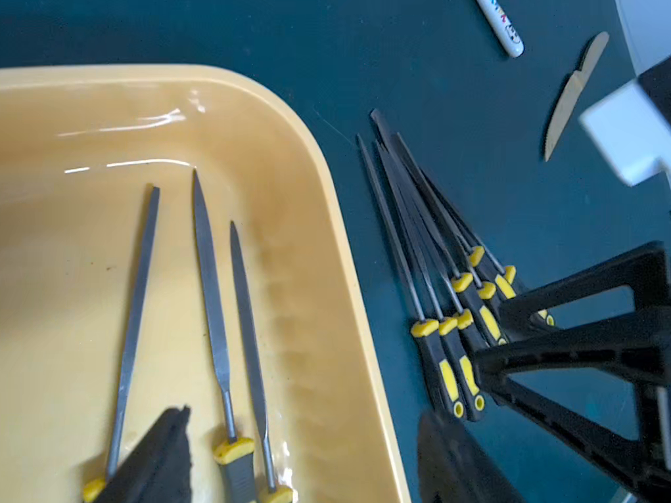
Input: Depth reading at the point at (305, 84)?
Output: 9.8 in
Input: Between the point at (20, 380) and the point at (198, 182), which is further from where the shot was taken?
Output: The point at (198, 182)
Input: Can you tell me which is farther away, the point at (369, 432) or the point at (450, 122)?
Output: The point at (450, 122)
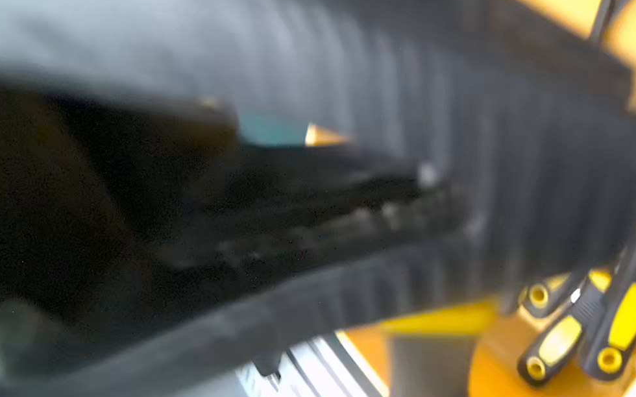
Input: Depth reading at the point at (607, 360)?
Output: 5.5 in
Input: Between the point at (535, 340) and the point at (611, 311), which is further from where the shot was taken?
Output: The point at (535, 340)
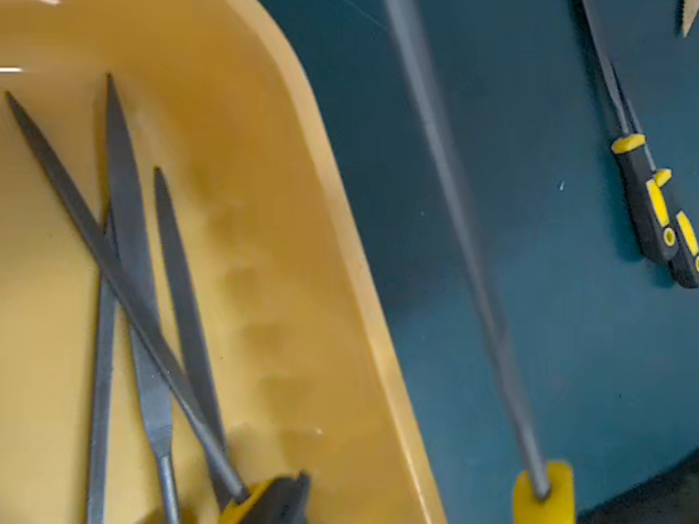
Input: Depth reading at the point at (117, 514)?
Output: 7.9 in
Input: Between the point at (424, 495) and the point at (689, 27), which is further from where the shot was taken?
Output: The point at (689, 27)
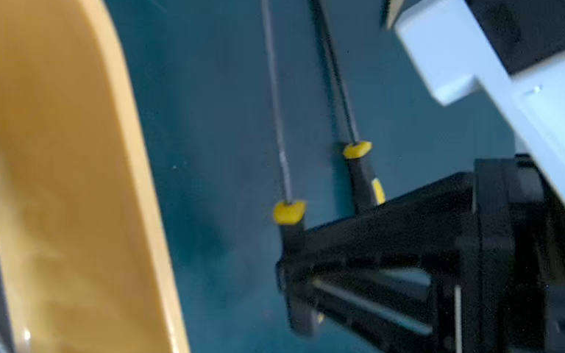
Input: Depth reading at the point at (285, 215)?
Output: 9.2 in
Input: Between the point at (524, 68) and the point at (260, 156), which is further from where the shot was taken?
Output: The point at (260, 156)
